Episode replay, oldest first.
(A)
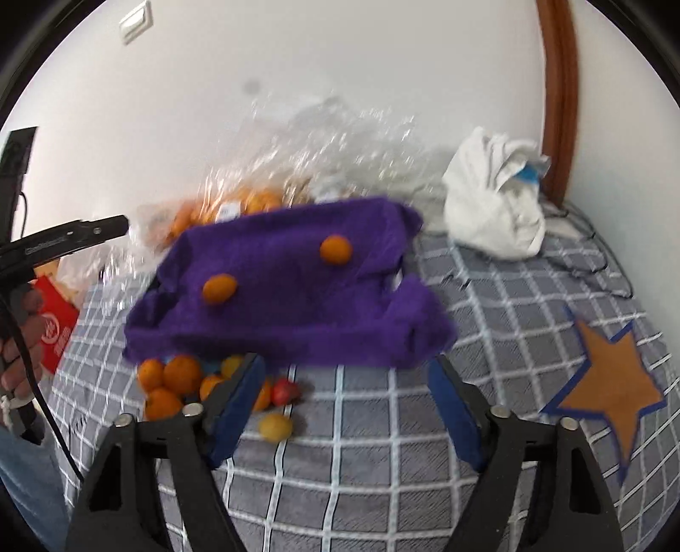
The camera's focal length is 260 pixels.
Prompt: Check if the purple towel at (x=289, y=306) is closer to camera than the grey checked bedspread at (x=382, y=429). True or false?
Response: false

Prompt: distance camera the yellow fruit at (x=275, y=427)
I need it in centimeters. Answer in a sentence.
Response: Along the camera's viewing axis, the yellow fruit at (x=275, y=427) is 17.2 centimetres out.

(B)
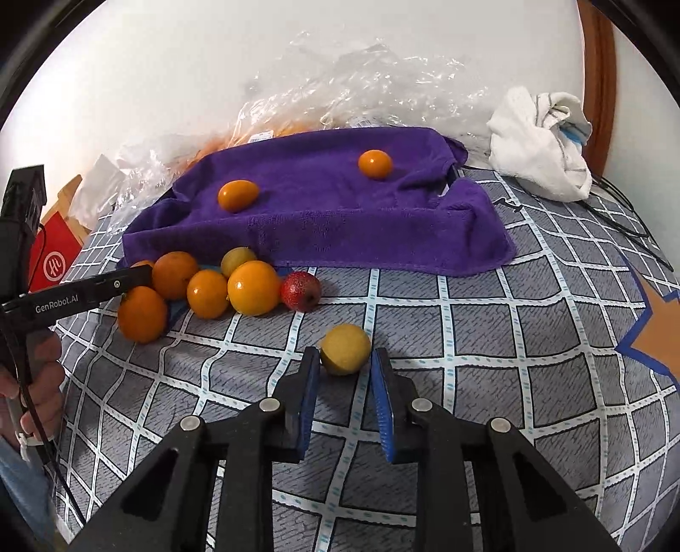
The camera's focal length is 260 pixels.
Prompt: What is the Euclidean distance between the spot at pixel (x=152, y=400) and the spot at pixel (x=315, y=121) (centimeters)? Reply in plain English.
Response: Straight-line distance, the spot at pixel (x=152, y=400) to the spot at pixel (x=315, y=121): 43.4 centimetres.

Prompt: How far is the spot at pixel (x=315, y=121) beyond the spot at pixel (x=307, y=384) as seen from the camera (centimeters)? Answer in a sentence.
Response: Depth-wise, the spot at pixel (x=315, y=121) exceeds the spot at pixel (x=307, y=384) by 28.2 centimetres.

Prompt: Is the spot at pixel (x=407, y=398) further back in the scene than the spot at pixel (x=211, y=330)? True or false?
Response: false

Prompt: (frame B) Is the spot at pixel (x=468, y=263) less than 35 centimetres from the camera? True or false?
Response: true

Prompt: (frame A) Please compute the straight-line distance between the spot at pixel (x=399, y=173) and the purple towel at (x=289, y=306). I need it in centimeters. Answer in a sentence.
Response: The distance of the spot at pixel (x=399, y=173) from the purple towel at (x=289, y=306) is about 27.9 centimetres.

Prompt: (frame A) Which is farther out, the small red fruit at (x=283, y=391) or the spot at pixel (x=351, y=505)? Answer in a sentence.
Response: In terms of distance to the camera, between the small red fruit at (x=283, y=391) and the spot at pixel (x=351, y=505) the larger belongs to the small red fruit at (x=283, y=391).

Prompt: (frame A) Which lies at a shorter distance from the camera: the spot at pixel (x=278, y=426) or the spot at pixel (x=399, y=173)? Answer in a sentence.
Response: Checking the spot at pixel (x=278, y=426) against the spot at pixel (x=399, y=173), the one with less depth is the spot at pixel (x=278, y=426).

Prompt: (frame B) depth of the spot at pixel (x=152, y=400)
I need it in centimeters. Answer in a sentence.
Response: The image puts the spot at pixel (x=152, y=400) at a depth of 12.0 centimetres.

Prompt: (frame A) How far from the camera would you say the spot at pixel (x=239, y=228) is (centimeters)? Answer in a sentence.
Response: The spot at pixel (x=239, y=228) is at a depth of 35.9 centimetres.

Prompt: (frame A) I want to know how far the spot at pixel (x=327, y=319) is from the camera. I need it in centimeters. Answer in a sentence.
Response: Relative to the camera, the spot at pixel (x=327, y=319) sits at a depth of 24.6 centimetres.

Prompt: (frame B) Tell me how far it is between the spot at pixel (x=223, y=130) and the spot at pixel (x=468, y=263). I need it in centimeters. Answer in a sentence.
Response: Taking depth into account, the spot at pixel (x=223, y=130) and the spot at pixel (x=468, y=263) are 54.9 centimetres apart.

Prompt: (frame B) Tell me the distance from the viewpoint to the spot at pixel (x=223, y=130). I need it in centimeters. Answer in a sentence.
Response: The spot at pixel (x=223, y=130) has a depth from the camera of 44.1 centimetres.

